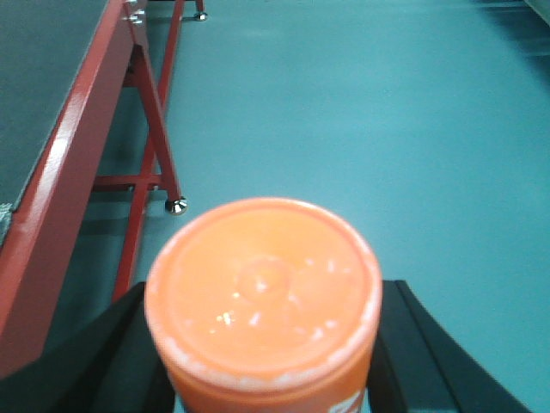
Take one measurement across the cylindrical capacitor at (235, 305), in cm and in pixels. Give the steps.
True size ≈ 5.3 cm
Opposite edges: (144, 305), (381, 305)
Size in the image = 381 - 144 = 237 px
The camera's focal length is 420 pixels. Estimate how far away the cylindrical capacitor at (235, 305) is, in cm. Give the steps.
Depth = focal length × true size / size in the image = 420 × 5.3 / 237 = 9.4 cm
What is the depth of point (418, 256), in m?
1.33
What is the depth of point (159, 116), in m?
1.23
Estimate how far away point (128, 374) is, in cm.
9.5
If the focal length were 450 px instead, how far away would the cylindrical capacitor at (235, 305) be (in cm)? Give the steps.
Depth = focal length × true size / size in the image = 450 × 5.3 / 237 = 10.1 cm
